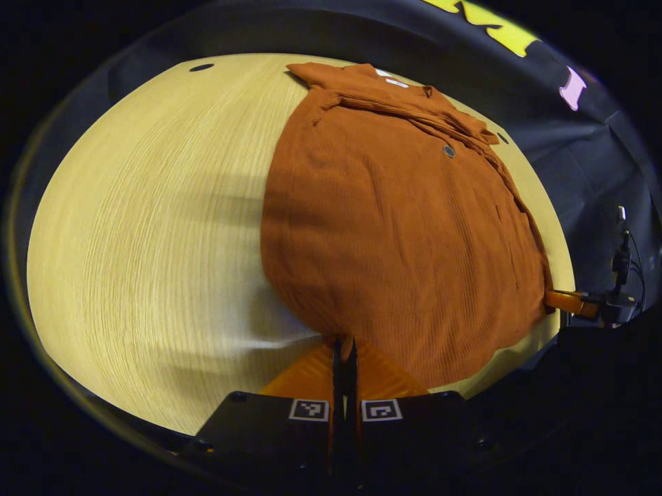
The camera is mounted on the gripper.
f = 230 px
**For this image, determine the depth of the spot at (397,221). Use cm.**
19.0 cm

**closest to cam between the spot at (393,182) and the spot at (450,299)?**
the spot at (450,299)

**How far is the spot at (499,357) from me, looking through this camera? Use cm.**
17.9 cm

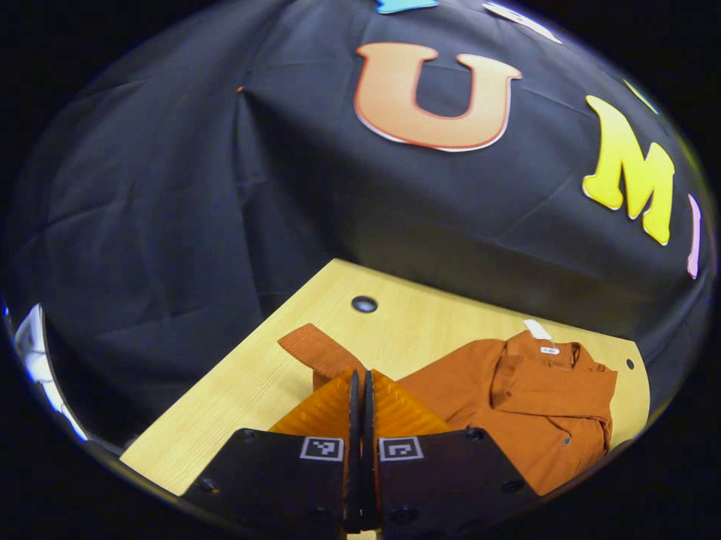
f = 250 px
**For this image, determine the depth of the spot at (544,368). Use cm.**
32.0 cm

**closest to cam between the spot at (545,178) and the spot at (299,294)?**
the spot at (545,178)

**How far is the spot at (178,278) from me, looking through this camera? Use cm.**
47.3 cm

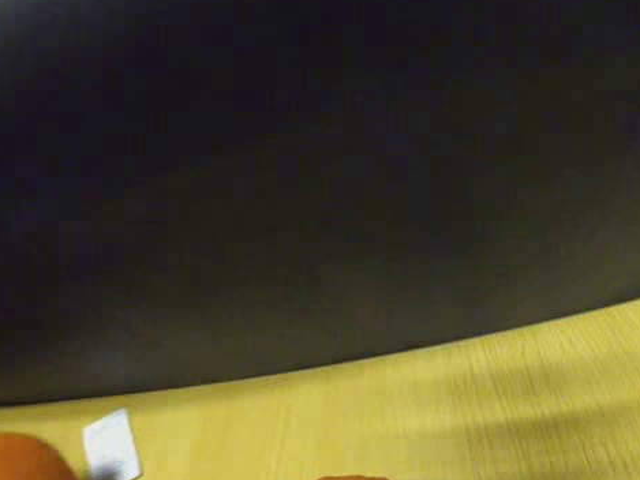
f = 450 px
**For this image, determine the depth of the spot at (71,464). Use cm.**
27.3 cm

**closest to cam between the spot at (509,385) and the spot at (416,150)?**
the spot at (416,150)

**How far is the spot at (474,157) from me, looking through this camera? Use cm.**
17.0 cm

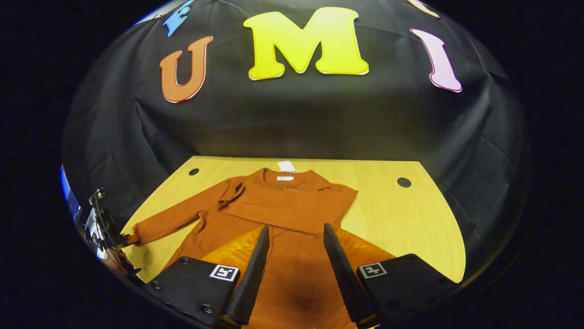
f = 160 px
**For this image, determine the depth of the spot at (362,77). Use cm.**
35.4 cm

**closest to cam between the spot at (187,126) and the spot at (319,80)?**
the spot at (319,80)

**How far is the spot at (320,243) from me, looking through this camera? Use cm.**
29.6 cm

